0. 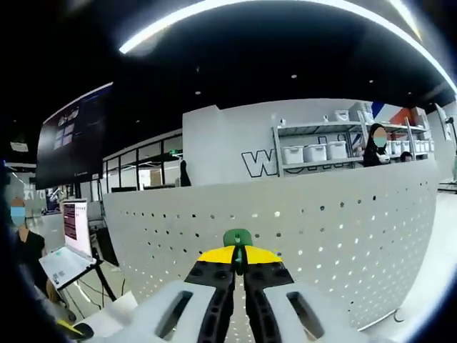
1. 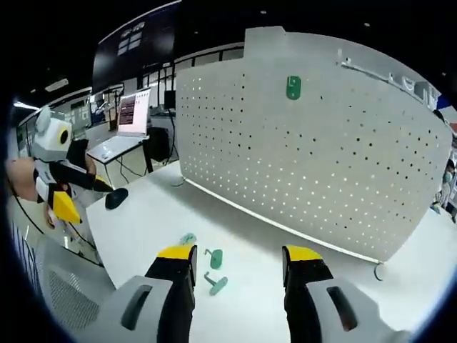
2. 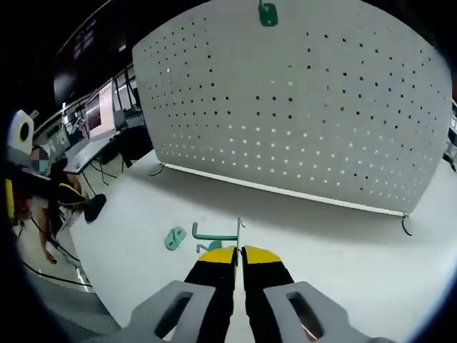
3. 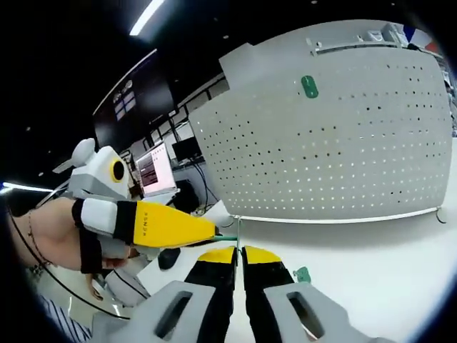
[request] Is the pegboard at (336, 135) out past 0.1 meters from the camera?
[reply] Yes.
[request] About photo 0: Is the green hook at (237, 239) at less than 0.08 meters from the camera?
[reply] No.
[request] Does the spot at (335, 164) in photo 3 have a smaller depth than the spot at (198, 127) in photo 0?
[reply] Yes.
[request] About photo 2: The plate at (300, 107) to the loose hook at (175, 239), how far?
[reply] 0.3 meters.
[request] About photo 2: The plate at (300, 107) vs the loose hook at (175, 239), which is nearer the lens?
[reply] The plate.
